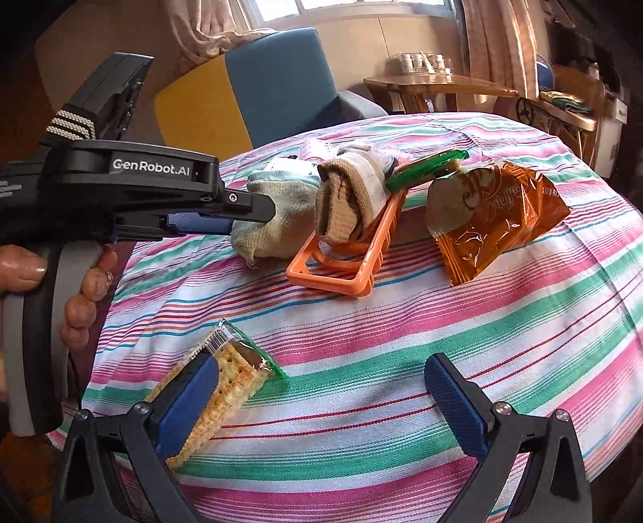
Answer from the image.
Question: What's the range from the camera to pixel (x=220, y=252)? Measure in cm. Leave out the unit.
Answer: 22.0

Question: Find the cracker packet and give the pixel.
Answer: (x=225, y=386)

